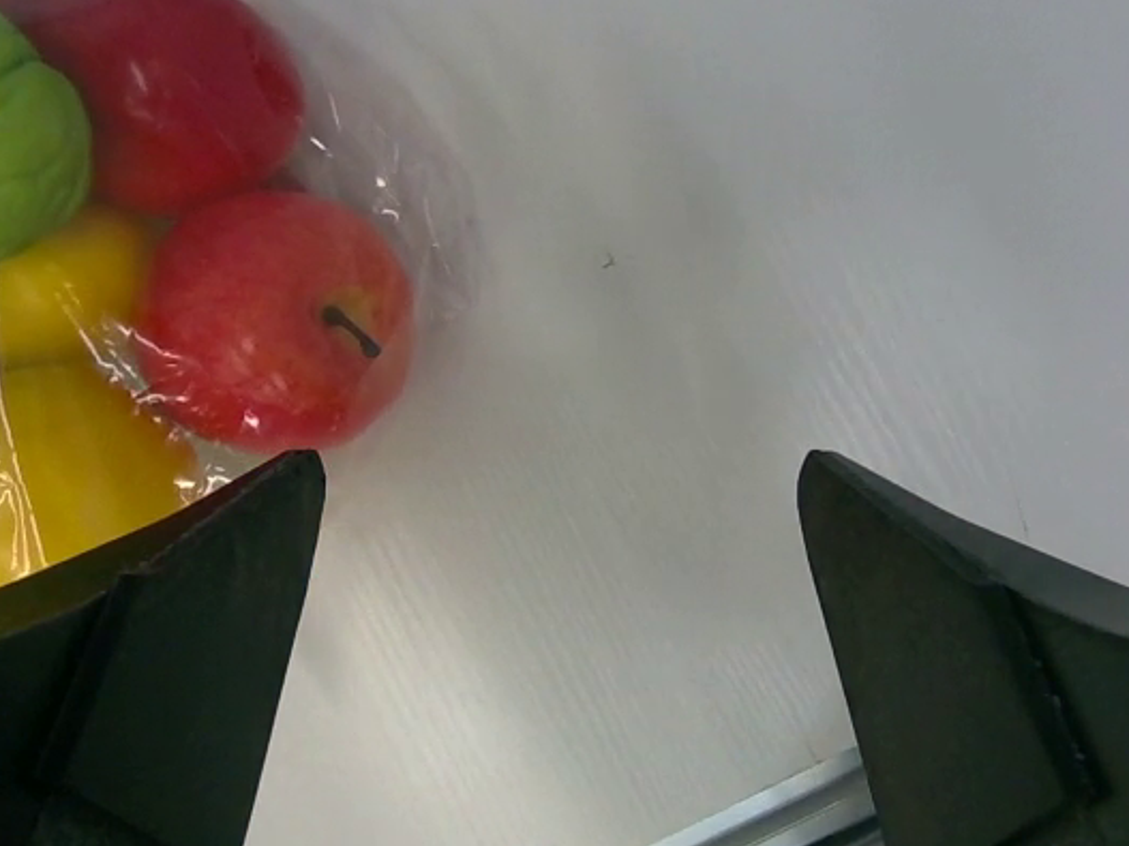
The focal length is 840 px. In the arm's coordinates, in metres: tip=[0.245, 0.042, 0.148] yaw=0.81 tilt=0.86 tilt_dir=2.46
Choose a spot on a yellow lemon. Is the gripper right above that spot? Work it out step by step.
Yellow lemon: at (41, 307)
Where the gripper would land: (601, 414)
Error right in the picture: about -0.138 m
Error up in the picture: about 0.035 m
Picture right, in the arm's axes = (cos(yaw), sin(yaw)) = (cos(0.81), sin(0.81)) = (0.689, 0.724)
Picture up, in the arm's axes = (-sin(yaw), cos(yaw)) = (-0.724, 0.689)
Move = error right * picture right + error up * picture up = -0.138 * (0.689, 0.724) + 0.035 * (-0.724, 0.689) = (-0.120, -0.076) m
New position = tip + move = (0.245, 0.042) + (-0.120, -0.076) = (0.125, -0.034) m
Length of the move = sqrt((-0.120)^2 + (-0.076)^2) = 0.142 m
Lined up (within 0.02 m)? 0.142 >= 0.02, so no
